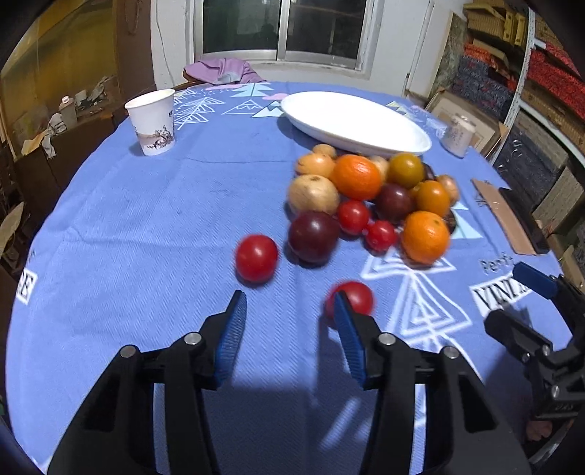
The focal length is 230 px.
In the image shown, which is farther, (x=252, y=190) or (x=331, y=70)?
(x=331, y=70)

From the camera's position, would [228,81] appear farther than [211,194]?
Yes

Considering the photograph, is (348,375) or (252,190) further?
(252,190)

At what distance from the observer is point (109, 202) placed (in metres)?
0.192

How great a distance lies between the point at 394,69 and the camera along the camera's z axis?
106.1cm

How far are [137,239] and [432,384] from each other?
22.3 centimetres

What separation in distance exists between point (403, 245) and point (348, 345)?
0.124 metres

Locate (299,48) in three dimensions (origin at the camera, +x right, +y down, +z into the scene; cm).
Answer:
(6.7, -123.8, 104.7)

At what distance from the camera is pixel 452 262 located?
182mm

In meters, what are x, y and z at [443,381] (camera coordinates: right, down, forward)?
(0.050, 0.046, 0.049)

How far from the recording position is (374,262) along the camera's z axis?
6.98 inches

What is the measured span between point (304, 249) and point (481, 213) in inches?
11.54

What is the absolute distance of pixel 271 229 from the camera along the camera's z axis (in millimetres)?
190

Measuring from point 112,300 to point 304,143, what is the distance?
0.291 m

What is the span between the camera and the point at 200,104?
15.81 inches

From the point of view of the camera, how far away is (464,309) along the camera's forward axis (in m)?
0.147

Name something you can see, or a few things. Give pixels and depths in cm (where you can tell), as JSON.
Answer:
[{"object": "white plate", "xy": [366, 139]}, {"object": "blue tablecloth", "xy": [146, 227], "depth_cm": 17.8}, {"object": "dark plum", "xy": [313, 236], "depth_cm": 15.2}]

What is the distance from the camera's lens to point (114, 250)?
157 mm
